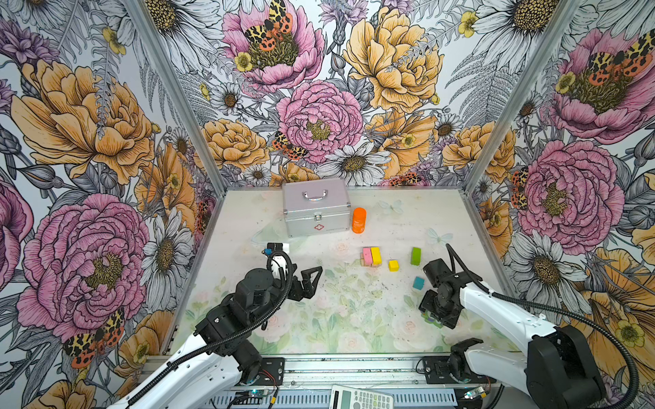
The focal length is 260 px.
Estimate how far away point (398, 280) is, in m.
0.95
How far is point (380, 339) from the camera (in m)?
0.81
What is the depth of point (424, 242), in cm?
105.8
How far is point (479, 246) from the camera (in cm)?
104.4
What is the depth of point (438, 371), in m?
0.75
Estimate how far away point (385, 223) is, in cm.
110.9
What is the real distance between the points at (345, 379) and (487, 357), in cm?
38.6
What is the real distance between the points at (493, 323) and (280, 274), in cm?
49.1
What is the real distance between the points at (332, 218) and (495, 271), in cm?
65.0
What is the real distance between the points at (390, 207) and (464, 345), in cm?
62.2
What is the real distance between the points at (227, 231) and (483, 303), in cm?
94.2
